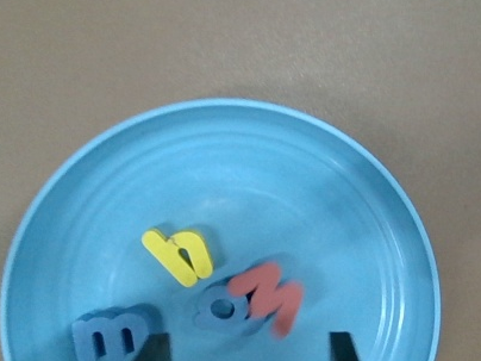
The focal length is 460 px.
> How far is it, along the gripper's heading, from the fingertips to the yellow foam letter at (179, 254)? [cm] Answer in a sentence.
Moving straight along its axis, the tool tip reaches the level of the yellow foam letter at (179, 254) after 6 centimeters.
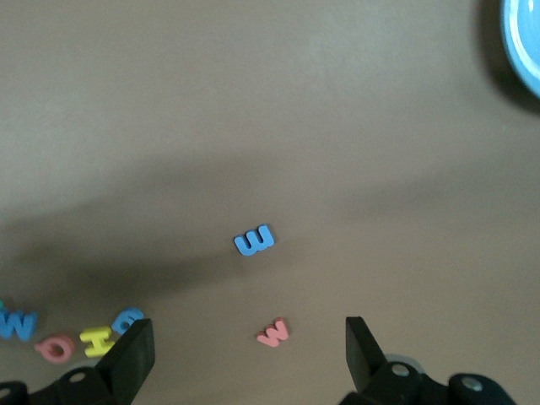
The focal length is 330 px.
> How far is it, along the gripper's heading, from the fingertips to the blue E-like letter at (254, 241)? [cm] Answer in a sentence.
Moving straight along its axis, the tool tip reaches the level of the blue E-like letter at (254, 241) after 17 centimeters.
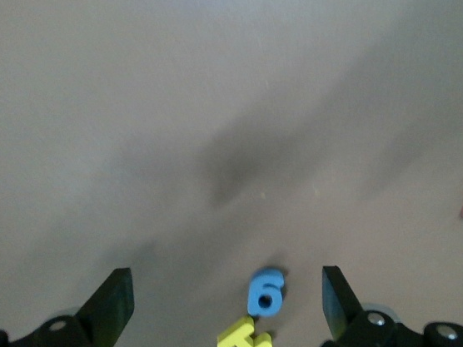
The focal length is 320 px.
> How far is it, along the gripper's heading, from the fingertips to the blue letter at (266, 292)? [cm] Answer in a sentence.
Moving straight along its axis, the tool tip reaches the level of the blue letter at (266, 292) after 5 centimeters.
